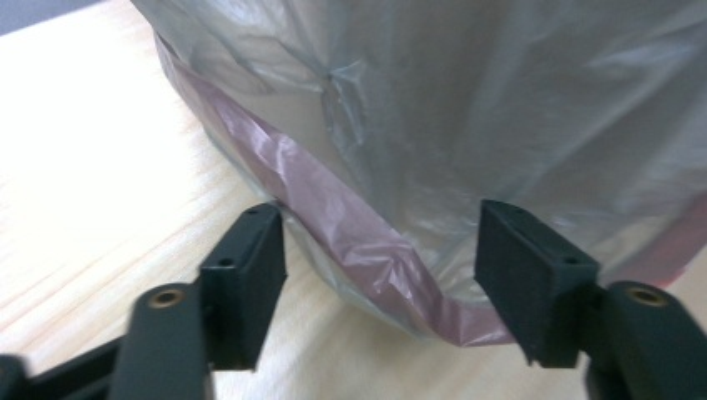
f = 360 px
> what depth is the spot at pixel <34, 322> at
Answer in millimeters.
141 mm
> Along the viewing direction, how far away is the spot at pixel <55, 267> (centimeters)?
15.4 cm
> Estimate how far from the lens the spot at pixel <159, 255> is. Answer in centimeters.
15.8 cm
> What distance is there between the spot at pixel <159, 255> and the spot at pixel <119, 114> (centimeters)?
10.6 cm
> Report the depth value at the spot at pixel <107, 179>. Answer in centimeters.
18.2 cm
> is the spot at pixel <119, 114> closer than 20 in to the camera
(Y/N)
Y
